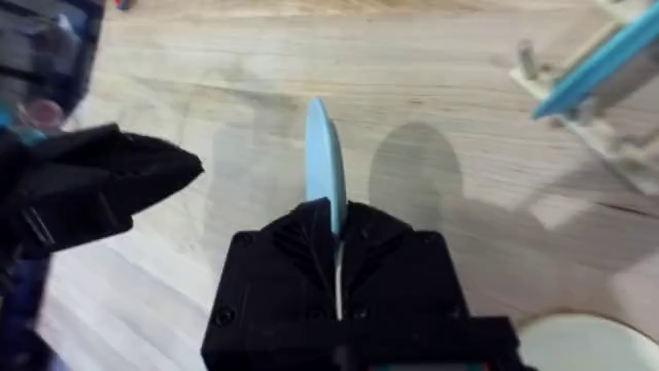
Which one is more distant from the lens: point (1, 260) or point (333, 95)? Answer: That's point (333, 95).
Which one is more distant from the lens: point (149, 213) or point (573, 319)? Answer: That's point (149, 213).
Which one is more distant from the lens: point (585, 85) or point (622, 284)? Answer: That's point (622, 284).
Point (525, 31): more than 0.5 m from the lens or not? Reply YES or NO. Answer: NO
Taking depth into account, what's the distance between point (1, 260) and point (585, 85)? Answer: ~0.312 m
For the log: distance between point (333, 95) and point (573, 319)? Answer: Around 0.281 m.
